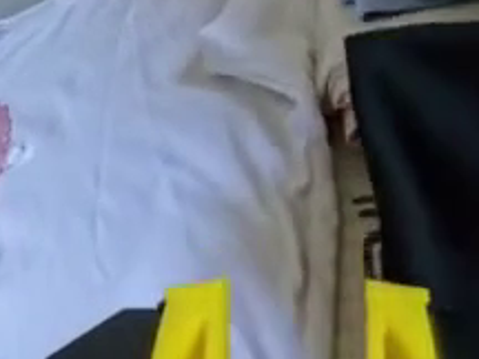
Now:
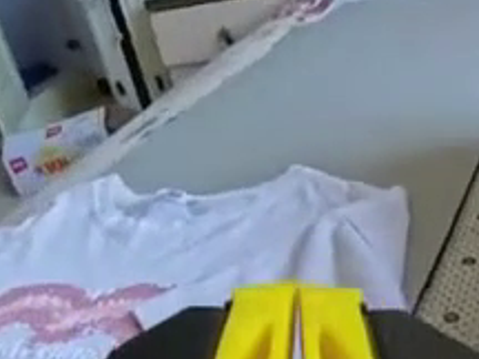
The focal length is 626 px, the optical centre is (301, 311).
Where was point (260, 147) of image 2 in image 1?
out of view
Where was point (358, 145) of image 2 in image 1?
out of view
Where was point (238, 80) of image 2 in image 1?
out of view
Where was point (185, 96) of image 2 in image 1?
out of view
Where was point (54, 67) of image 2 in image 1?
out of view
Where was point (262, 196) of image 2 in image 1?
out of view
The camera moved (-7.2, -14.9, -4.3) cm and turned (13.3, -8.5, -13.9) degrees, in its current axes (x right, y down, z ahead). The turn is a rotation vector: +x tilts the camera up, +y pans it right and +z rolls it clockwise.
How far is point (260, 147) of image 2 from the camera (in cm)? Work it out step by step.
Same point in image 1: out of view, so can't triangulate
Depth by eye ≈ 138.1 cm
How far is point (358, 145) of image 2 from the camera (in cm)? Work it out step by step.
Same point in image 1: out of view, so can't triangulate
Depth by eye ≈ 128.1 cm
